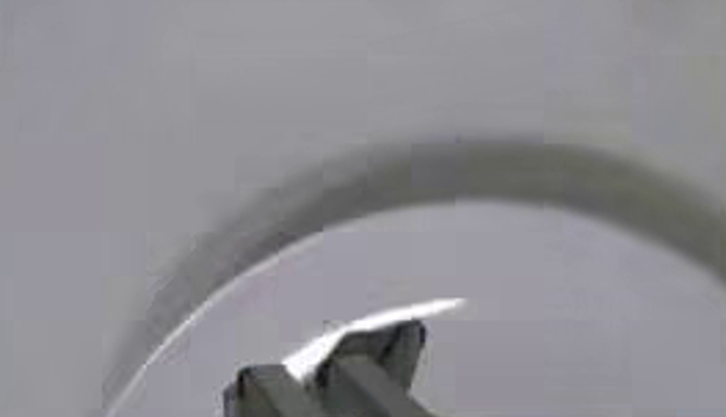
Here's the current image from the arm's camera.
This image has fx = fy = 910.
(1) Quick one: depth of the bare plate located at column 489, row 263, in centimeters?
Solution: Close to 35.1 centimeters.
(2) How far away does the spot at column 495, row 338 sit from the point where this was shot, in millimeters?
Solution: That's 362 millimeters.
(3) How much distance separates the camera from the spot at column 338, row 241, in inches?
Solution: I'd estimate 13.9 inches.
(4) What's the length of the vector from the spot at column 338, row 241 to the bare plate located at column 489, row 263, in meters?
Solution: I get 0.058 meters.
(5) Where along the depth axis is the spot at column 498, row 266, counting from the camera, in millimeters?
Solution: 351 millimeters, roughly.
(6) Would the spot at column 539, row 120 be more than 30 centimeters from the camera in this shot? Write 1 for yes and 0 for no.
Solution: 1
